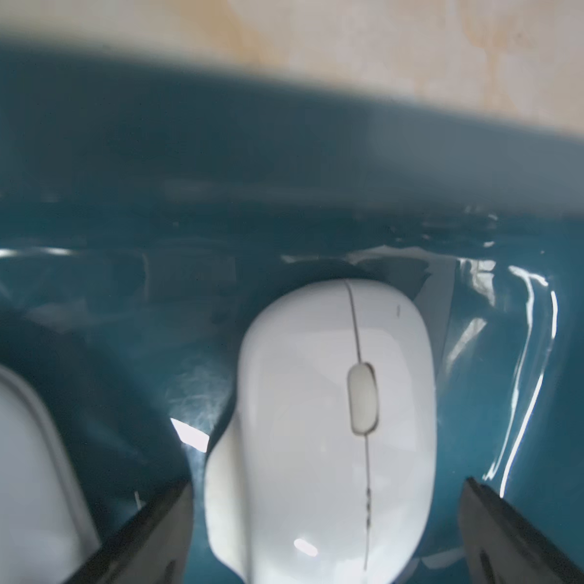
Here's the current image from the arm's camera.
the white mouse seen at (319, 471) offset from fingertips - 1mm right; 22mm up; 11mm back.
